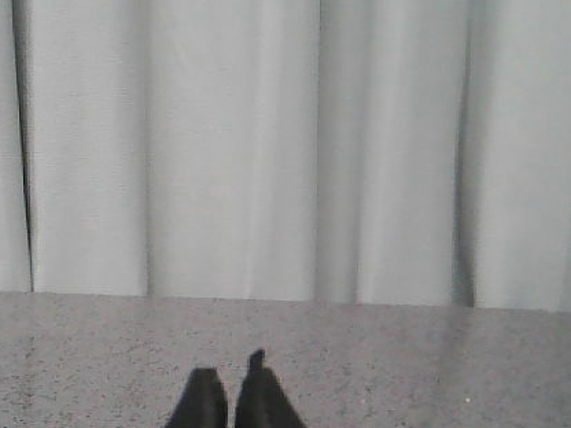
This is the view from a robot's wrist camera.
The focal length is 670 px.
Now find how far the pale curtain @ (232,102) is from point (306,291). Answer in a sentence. The estimated distance from the pale curtain @ (232,102) to point (306,291) is 18.9cm.
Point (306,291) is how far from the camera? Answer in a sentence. The distance from the camera to point (306,291) is 64.0cm.
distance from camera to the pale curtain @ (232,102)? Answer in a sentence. The distance between the lens and the pale curtain @ (232,102) is 61.3cm.
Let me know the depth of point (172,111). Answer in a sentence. Point (172,111) has a depth from the camera of 62.0cm.
